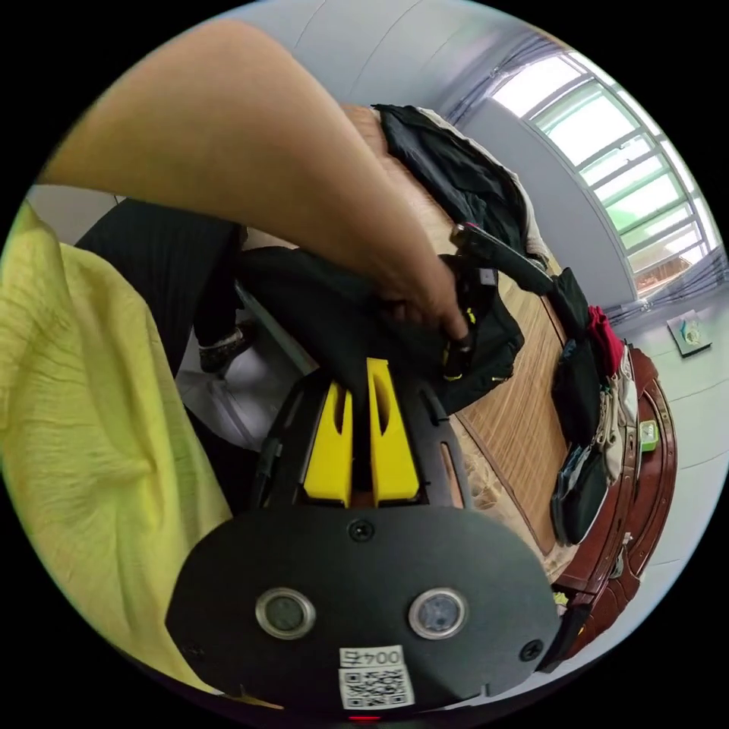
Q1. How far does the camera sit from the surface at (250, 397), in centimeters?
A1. The range from the camera to the surface at (250, 397) is 77.2cm.

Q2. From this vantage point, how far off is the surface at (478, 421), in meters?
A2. The surface at (478, 421) lies at roughly 0.372m from the camera.

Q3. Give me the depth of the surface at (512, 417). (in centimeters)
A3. Measured from the camera, the surface at (512, 417) is 42.3cm away.

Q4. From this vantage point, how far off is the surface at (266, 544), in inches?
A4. From the viewpoint of this photo, the surface at (266, 544) is 1.6in away.

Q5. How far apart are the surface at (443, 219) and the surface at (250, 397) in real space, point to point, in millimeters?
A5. The 3D distance between the surface at (443, 219) and the surface at (250, 397) comes to 903mm.

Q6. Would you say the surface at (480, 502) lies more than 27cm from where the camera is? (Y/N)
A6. Y.

